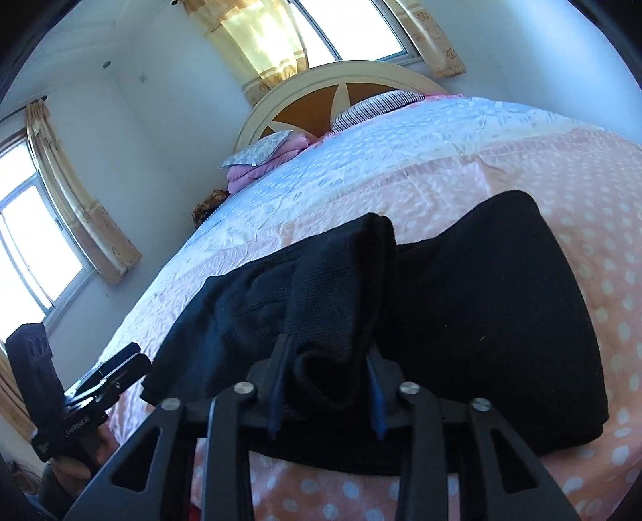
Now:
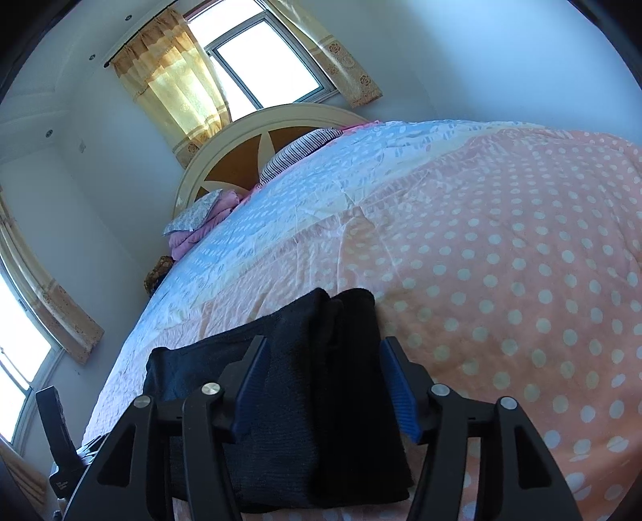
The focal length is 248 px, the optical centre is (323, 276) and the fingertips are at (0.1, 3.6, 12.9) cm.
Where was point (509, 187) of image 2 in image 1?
[622, 174]
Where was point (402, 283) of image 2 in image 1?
[561, 220]
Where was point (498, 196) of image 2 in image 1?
[616, 177]
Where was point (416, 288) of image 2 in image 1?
[575, 226]
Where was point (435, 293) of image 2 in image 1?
[591, 235]
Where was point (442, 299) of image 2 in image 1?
[598, 242]
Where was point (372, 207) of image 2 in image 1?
[492, 158]
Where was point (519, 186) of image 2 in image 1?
[630, 176]
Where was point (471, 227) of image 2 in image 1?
[604, 193]
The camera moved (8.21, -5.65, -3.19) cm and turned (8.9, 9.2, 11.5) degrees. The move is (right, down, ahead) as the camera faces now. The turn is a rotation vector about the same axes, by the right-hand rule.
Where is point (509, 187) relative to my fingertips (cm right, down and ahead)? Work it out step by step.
Match in image 1: (622, 174)
Lens distortion: too large to triangulate
Depth ≈ 17.8 cm
Right of the camera ≈ 18.0 cm
Down from the camera ≈ -8.6 cm
Offset = (right, down, depth) - fingertips = (18.0, -8.6, 17.8) - (0.1, 3.6, 12.9) = (17.9, -12.2, 4.9) cm
Between the fingers? no
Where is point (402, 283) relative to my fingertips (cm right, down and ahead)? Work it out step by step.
Match in image 1: (561, 220)
Lens distortion: too large to triangulate
Depth ≈ 17.4 cm
Right of the camera ≈ 5.8 cm
Down from the camera ≈ 0.6 cm
Offset = (right, down, depth) - fingertips = (5.8, 0.6, 17.4) - (0.1, 3.6, 12.9) = (5.7, -3.0, 4.5) cm
Between the fingers? no
